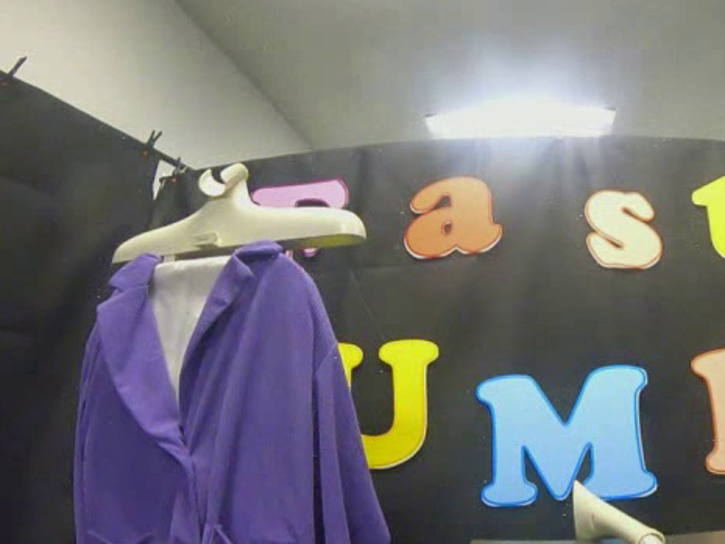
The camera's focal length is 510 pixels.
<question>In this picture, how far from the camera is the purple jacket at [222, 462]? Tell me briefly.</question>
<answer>That's 46.5 centimeters.</answer>
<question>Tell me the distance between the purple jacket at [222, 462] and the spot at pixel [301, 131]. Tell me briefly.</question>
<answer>Roughly 361.1 centimeters.</answer>
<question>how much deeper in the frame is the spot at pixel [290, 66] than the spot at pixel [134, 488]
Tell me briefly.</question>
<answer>253.2 centimeters more distance.</answer>
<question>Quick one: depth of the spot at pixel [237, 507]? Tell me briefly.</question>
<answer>About 45.3 centimeters from the camera.</answer>
